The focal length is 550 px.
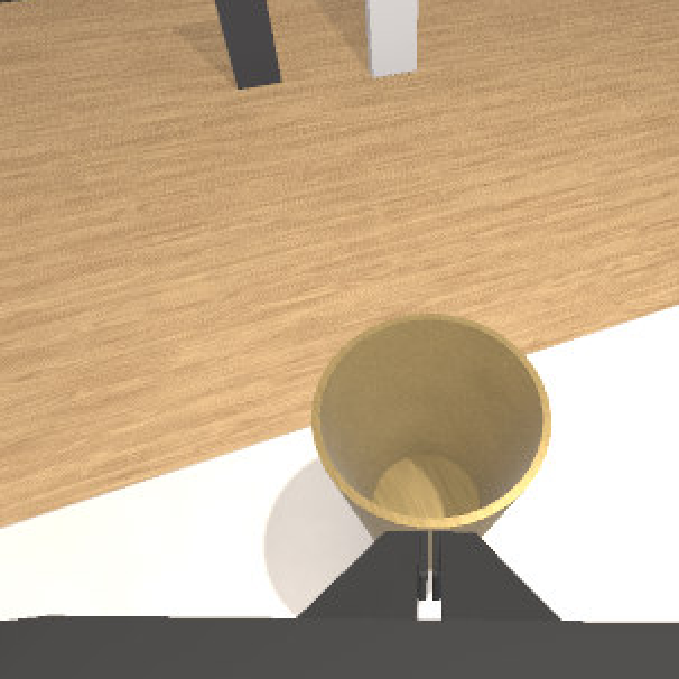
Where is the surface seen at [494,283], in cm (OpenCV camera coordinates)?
(41.8, -15.1, 140.7)

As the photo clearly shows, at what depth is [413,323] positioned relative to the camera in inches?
8.72

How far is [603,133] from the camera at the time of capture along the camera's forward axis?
1.751m

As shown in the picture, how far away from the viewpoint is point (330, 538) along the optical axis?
27.8 cm

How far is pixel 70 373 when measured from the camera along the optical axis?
1382 mm

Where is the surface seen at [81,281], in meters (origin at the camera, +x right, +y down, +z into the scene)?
(-0.645, -0.156, 1.556)

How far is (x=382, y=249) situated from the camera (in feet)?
4.987

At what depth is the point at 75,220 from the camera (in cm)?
170.4

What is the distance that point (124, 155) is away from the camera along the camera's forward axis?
1877 millimetres

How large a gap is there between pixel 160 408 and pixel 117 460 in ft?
0.428

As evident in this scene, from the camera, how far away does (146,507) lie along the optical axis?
301mm

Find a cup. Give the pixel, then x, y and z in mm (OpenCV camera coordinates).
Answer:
(431, 424), at (48, 42, 272)
